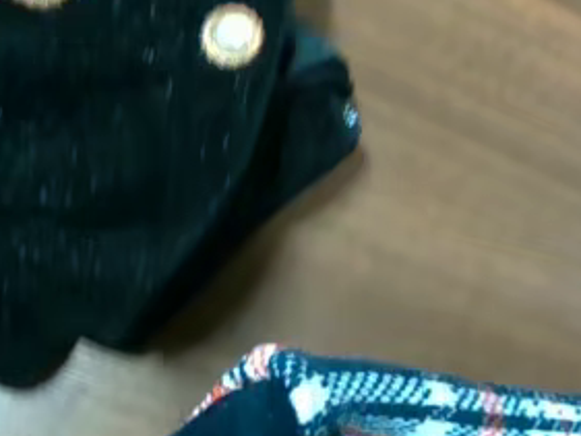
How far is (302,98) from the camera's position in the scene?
277 millimetres

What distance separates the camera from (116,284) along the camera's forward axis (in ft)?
0.70

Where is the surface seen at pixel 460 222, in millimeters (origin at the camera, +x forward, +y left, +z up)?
(321, -81, -2)

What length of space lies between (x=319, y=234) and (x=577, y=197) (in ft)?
0.45

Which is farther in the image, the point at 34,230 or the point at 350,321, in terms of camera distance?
the point at 350,321

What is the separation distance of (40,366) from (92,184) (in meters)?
0.09

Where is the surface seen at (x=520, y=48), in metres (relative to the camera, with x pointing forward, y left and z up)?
(0.350, -0.121, 0.089)

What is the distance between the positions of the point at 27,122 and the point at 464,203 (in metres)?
0.20

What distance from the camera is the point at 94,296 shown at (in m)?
0.22

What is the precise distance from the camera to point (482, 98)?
1.113 feet

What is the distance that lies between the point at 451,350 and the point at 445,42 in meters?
0.15

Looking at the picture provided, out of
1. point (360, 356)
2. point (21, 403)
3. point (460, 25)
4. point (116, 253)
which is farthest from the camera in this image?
point (460, 25)

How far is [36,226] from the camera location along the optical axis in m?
0.22

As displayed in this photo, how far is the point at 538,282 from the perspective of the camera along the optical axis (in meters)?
0.32

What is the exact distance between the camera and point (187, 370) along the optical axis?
0.28m

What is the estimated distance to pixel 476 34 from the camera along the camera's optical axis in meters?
0.35

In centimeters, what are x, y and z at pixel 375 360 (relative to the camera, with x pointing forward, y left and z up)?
(28.7, -3.6, -6.1)

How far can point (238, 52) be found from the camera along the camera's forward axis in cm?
24.6

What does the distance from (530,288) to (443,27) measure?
0.14 metres

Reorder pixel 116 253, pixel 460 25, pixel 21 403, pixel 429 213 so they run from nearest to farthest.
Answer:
1. pixel 116 253
2. pixel 21 403
3. pixel 429 213
4. pixel 460 25

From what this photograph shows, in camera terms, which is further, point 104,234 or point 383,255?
point 383,255

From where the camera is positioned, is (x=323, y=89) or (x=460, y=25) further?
(x=460, y=25)

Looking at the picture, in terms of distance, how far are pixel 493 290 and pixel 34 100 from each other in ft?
0.71
